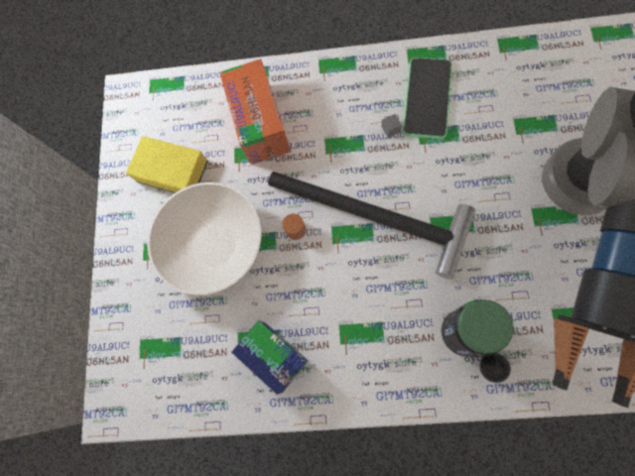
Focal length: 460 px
1. Find the distance between the box at pixel (254, 112) and the camera. Answer in a sentence.
From the viewpoint of this photo, the box at pixel (254, 112) is 70 centimeters away.
2. which is nearer, the hammer at pixel (390, 218) or the jar at pixel (477, 328)
Answer in a sentence.
Between the hammer at pixel (390, 218) and the jar at pixel (477, 328), the one that comes first in depth is the jar.
3. Looking at this photo, what's the depth of the ball at pixel (495, 368)? Answer in a sentence.
The ball at pixel (495, 368) sits 61 centimeters from the camera.
4. What depth does the camera see point (84, 100) at? Answer in a sentence.
From the viewpoint of this photo, point (84, 100) is 162 centimeters away.
5. More than 110 centimeters between the camera and point (619, 142)?
No
6. Do you think point (166, 326) or point (261, 467) is closer to the camera? Answer in a sentence.
From the camera's viewpoint, the closer of point (166, 326) and point (261, 467) is point (166, 326).
7. Can you tell if point (362, 10) is closer to the camera than point (405, 229)?
No
8. Estimate the camera's range to point (264, 117). Answer in a sentence.
The photo places point (264, 117) at a depth of 70 centimeters.
